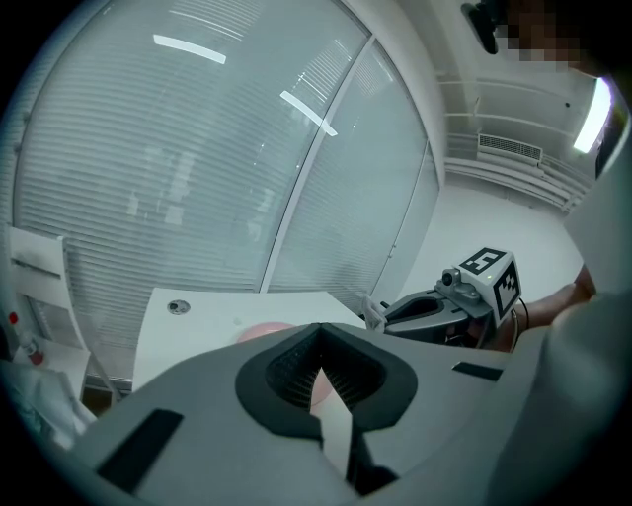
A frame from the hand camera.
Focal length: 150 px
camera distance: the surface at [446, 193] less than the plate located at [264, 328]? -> nope
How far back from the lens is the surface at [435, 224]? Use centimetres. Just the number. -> 183.9
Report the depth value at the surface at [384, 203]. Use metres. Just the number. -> 0.931
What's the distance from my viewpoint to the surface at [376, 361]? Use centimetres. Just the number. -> 5.4
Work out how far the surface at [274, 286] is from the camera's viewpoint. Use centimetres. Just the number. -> 63.6
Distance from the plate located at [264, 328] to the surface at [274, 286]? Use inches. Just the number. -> 11.0
